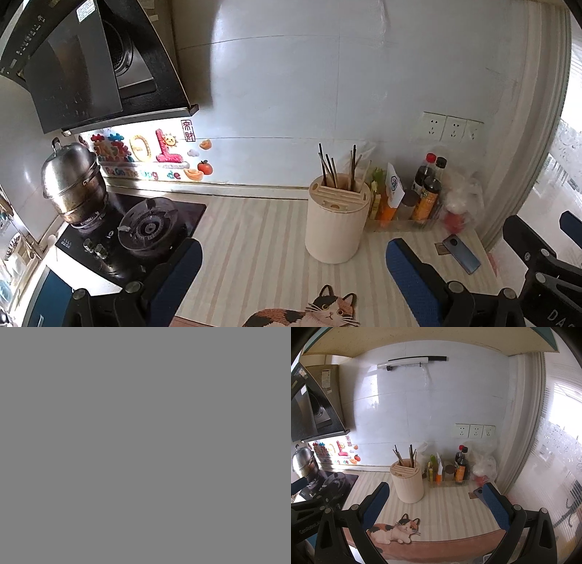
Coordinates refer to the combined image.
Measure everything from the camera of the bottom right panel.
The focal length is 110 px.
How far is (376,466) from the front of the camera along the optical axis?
0.74 meters

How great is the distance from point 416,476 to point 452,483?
27.1cm

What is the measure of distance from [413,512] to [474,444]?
532 millimetres

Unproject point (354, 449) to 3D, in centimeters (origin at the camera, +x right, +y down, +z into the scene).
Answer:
(-58.9, -0.7, 65.8)

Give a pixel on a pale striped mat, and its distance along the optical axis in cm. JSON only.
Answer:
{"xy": [447, 505], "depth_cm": 54.1}

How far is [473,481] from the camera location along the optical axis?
2.140 feet

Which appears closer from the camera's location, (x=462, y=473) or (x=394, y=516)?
(x=394, y=516)

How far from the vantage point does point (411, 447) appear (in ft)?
1.69

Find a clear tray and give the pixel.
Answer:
(449, 482)

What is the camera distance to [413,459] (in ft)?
1.76

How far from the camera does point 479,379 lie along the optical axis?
0.47 meters

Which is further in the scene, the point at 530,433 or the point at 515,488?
the point at 515,488

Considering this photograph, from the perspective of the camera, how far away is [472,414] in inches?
22.94

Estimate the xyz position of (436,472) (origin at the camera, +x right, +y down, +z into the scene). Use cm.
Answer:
(0.3, 12.0, 62.1)

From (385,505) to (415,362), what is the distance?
2.420 ft

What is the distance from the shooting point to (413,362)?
0.39m

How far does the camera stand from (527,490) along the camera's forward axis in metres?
0.47

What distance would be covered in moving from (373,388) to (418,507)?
26.65 inches

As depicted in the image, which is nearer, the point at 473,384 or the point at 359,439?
the point at 473,384
